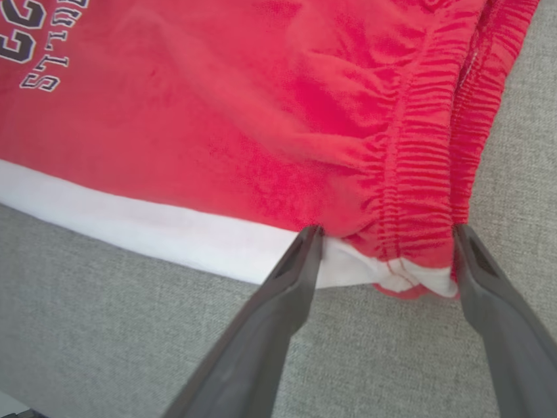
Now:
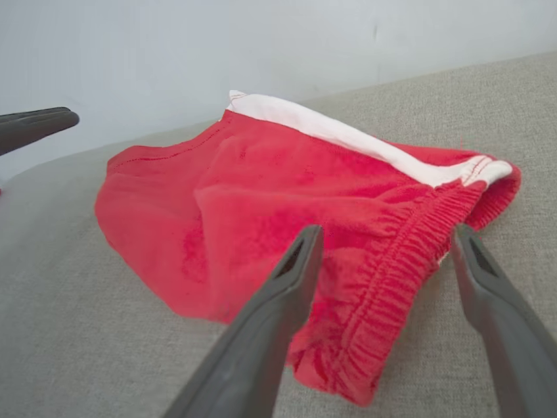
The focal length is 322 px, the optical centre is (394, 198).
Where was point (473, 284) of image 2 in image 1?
on the gripper
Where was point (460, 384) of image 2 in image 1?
out of view
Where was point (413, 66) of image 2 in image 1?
out of view
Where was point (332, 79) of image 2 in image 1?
out of view
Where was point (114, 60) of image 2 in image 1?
out of view
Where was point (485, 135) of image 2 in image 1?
out of view
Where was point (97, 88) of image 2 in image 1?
out of view
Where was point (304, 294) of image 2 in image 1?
on the gripper
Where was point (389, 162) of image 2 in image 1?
out of view
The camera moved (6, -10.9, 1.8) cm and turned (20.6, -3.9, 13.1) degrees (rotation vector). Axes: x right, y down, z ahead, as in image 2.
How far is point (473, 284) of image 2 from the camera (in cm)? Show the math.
Same point in image 1: it moves with the camera, so can't triangulate
Depth by eye ≈ 8.3 cm
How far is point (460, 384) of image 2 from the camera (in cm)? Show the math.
Same point in image 1: out of view, so can't triangulate
Depth by eye ≈ 12.3 cm
